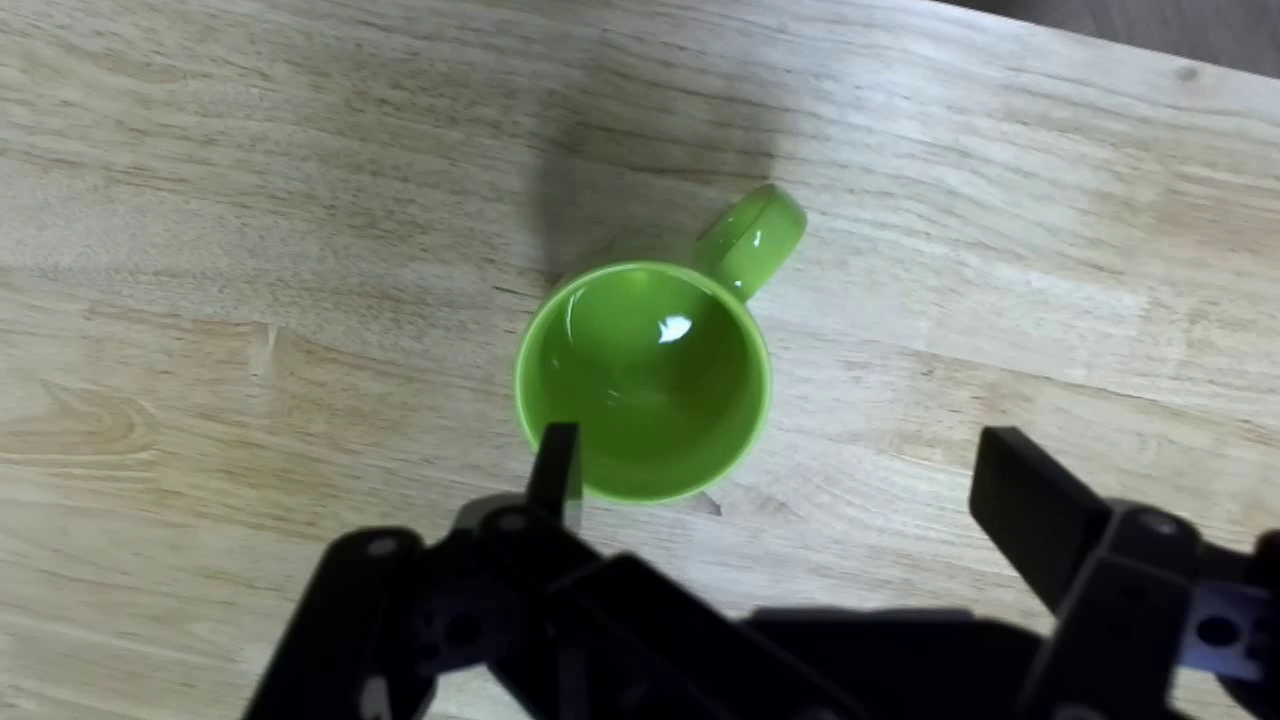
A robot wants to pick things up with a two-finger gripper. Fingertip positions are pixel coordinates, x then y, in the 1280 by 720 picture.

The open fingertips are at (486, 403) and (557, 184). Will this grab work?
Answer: No

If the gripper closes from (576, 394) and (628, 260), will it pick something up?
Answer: No

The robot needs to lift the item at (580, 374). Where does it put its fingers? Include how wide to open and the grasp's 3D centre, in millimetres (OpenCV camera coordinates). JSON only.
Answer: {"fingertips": [[557, 248], [783, 358]], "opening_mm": 90, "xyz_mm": [10, -21, 261]}

